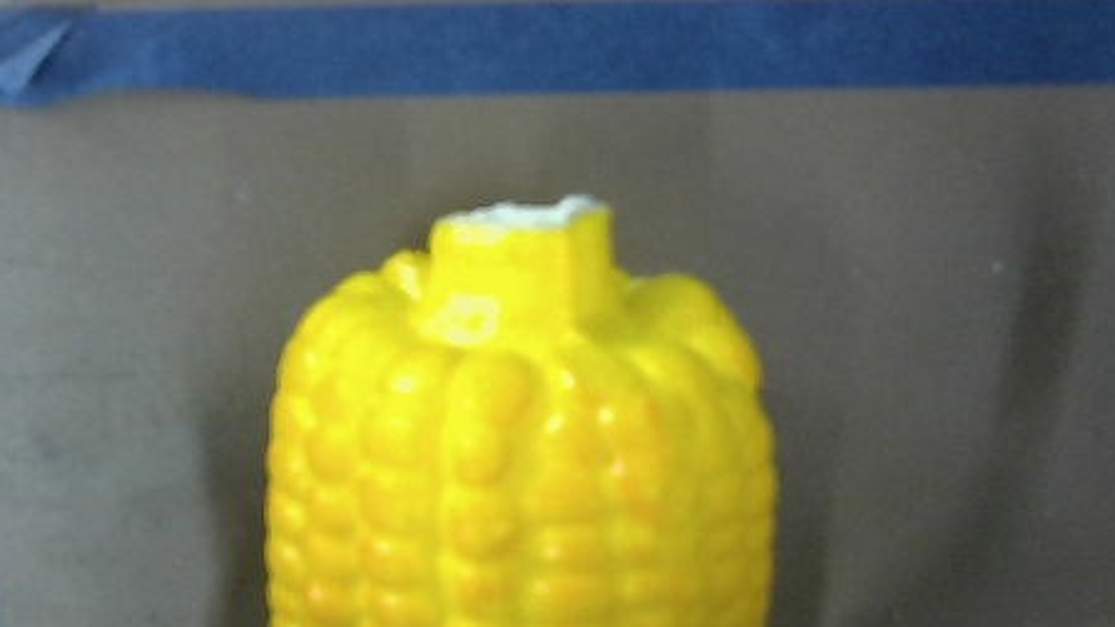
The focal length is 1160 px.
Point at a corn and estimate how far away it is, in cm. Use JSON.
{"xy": [521, 441], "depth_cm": 9.7}
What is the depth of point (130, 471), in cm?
14.5
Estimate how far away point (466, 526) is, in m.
0.098
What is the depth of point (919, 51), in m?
0.127
